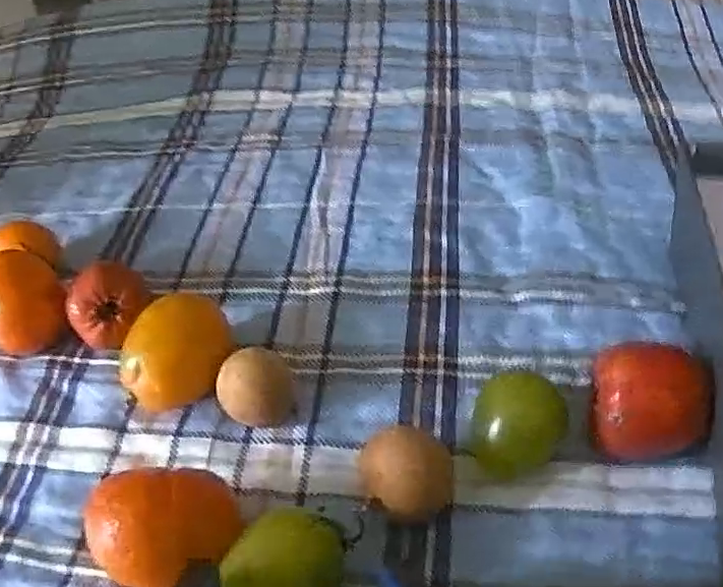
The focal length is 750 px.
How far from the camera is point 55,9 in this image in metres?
0.57

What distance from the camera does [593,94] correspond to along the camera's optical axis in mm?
357

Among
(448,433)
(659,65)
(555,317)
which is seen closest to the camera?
(448,433)

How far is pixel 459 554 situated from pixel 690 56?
0.33 meters

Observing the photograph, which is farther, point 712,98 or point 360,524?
point 712,98

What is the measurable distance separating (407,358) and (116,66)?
0.29 m

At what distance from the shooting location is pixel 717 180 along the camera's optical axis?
249mm

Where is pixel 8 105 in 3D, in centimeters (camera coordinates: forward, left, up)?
(42.5, 21.5, 12.3)

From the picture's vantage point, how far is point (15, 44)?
0.44 meters

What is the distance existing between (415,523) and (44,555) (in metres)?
0.11

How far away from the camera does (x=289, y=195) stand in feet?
1.03

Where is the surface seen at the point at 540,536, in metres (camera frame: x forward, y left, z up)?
(0.185, -0.047, -0.062)

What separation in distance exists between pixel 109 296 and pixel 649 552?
0.18 metres

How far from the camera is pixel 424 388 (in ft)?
0.74

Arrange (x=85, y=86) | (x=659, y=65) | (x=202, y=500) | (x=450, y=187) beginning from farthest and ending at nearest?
(x=85, y=86) > (x=659, y=65) > (x=450, y=187) > (x=202, y=500)

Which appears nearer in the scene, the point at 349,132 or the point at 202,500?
the point at 202,500

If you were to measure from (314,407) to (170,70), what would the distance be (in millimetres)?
264

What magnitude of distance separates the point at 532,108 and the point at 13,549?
0.953 ft

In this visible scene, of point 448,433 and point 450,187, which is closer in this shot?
point 448,433

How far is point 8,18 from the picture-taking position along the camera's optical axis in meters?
0.57

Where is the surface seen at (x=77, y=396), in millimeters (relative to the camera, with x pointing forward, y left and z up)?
(240, 95, -33)

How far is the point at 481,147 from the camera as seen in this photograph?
1.067ft

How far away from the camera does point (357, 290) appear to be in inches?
10.34
